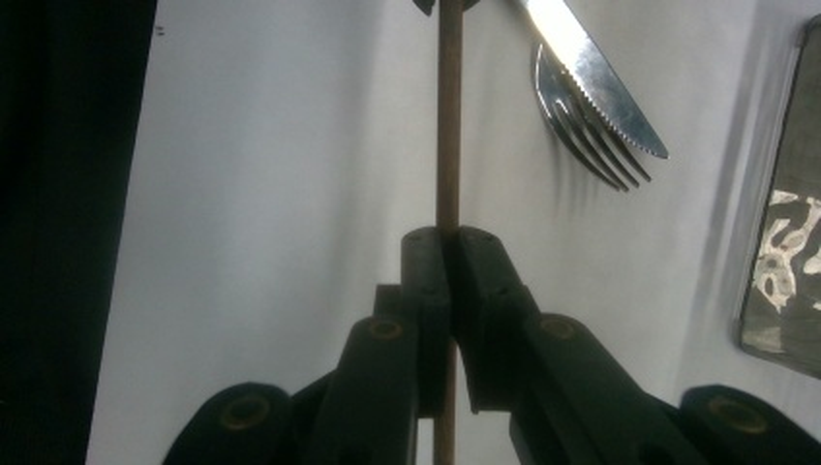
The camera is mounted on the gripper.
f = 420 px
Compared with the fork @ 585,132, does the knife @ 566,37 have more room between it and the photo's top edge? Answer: no
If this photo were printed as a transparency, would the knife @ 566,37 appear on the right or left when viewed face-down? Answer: left
